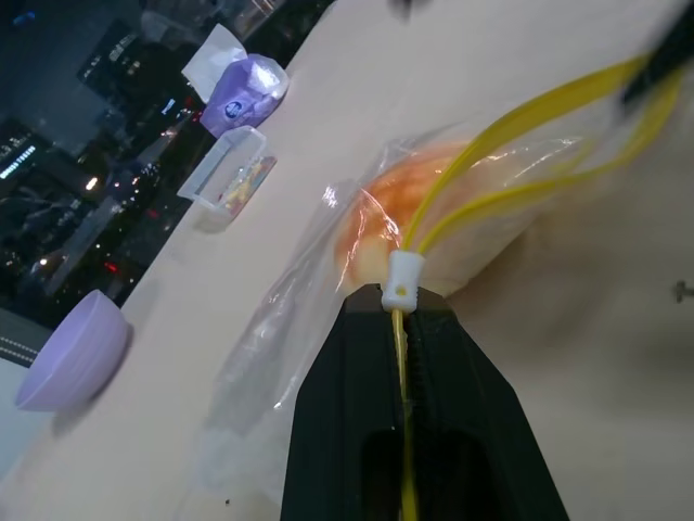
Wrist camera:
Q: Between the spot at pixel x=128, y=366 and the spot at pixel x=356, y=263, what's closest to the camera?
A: the spot at pixel x=356, y=263
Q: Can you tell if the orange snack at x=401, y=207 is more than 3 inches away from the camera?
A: yep
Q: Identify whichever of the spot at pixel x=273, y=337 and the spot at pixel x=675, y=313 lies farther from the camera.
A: the spot at pixel x=273, y=337
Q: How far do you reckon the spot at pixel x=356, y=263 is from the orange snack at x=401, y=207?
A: about 1.2 inches
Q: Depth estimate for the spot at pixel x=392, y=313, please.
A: about 3.2 inches
